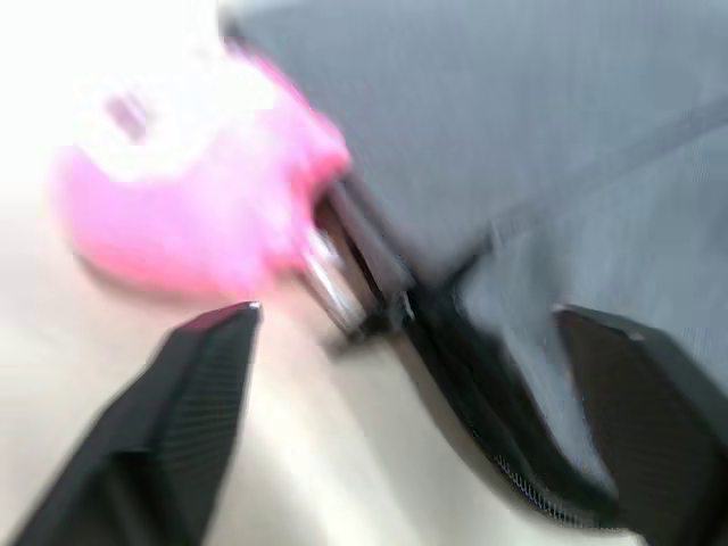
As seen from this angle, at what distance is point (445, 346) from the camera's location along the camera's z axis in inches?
5.62

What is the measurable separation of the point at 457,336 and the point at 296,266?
0.202 feet

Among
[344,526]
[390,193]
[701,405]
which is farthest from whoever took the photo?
[390,193]

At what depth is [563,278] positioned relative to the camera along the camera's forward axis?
0.147 metres

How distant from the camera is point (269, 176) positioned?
0.493ft

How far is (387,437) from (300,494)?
2.9 cm

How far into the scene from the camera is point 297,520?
117 millimetres

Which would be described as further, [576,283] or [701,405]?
[576,283]

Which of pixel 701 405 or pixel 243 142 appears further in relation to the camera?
pixel 243 142

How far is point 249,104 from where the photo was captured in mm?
158

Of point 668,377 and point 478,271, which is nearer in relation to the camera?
point 668,377

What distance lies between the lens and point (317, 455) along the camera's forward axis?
12.8 centimetres

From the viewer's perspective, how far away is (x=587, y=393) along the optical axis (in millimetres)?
88

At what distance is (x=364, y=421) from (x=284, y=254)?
2.36 inches

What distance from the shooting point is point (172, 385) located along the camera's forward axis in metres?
0.064

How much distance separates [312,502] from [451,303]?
71mm

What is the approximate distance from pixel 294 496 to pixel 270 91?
0.439ft

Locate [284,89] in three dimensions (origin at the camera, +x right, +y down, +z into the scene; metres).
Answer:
(-0.030, -0.069, 0.168)

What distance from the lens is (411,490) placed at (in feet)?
0.409

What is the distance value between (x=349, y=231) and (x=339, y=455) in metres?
0.079

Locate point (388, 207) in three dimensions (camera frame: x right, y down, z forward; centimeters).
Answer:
(0.8, -2.4, 16.4)

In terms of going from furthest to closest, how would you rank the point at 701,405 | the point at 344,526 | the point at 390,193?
1. the point at 390,193
2. the point at 344,526
3. the point at 701,405

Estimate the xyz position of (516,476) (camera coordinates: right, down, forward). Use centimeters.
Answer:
(4.4, 5.8, 12.8)
